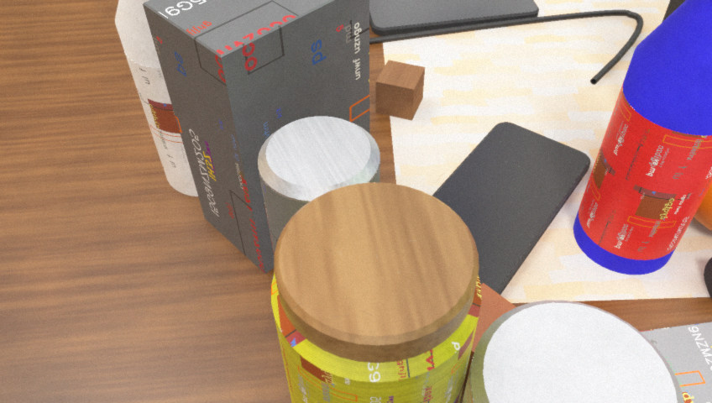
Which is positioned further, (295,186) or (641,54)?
(641,54)

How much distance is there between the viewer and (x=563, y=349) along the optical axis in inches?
9.17

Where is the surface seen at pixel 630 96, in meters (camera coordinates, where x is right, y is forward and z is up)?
(0.139, 0.323, 0.053)

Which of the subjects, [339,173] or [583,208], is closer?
[339,173]

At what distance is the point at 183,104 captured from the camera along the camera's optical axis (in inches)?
13.49

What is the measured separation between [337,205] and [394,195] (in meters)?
0.021

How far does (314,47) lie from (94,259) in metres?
0.205

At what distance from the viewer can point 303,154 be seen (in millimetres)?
272

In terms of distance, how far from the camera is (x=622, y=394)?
0.221m

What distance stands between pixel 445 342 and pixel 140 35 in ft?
0.805

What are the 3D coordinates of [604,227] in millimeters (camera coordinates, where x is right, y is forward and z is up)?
(146, 375, -15)

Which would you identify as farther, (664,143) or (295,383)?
(664,143)

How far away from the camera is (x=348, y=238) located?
22.4cm

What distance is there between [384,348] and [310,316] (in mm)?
25

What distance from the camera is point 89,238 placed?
418 mm

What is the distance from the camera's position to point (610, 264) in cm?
38.9

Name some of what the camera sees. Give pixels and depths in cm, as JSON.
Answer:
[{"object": "phone", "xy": [511, 195], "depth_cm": 42.5}, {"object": "block", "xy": [400, 90], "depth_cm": 47.6}]

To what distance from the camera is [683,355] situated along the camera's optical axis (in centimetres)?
33.4
